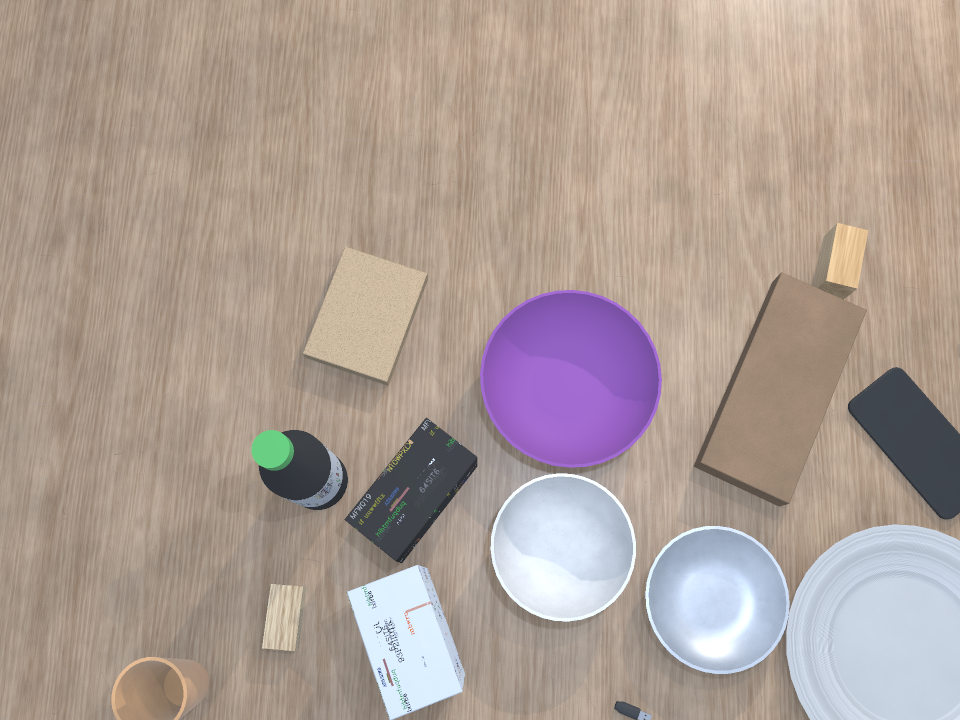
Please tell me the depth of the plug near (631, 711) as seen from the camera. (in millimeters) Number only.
916
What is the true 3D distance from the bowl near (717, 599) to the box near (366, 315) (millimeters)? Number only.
453
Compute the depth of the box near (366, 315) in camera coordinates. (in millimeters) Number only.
995
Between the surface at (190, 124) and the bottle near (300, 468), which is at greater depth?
surface at (190, 124)
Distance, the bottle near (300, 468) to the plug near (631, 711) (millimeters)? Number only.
399
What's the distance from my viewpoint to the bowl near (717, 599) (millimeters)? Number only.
946
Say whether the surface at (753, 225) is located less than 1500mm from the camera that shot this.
yes
